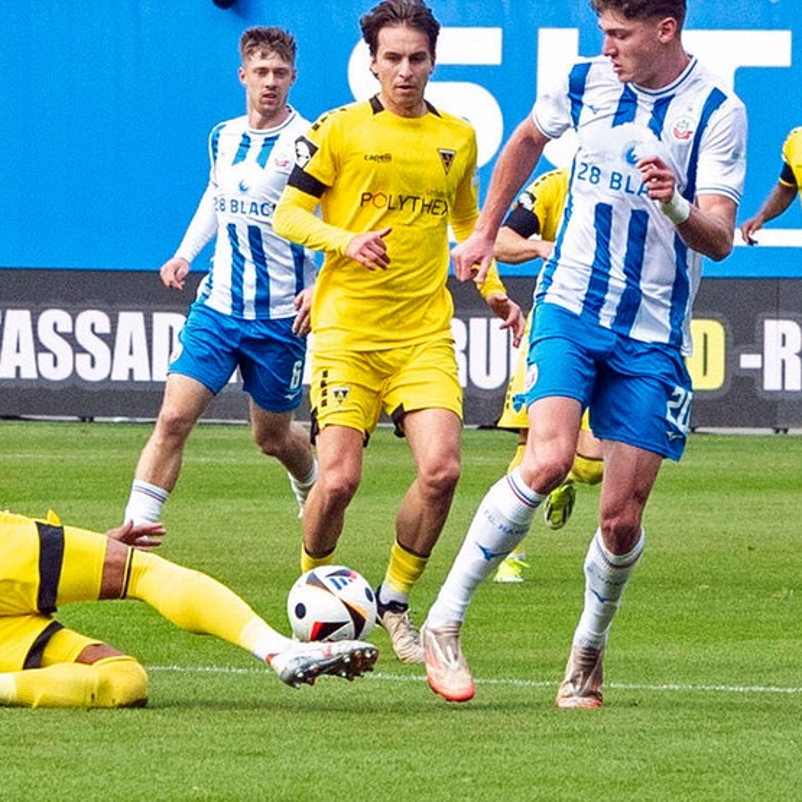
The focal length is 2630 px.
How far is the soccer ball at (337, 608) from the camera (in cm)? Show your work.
Endpoints: (286, 603), (376, 603)
Actual size ≈ 26.7 cm
Size in pixels = 376 - 286 = 90 px
Depth = focal length × actual size / size in pixels = 2630 × 26.7 / 90 = 780.2 cm
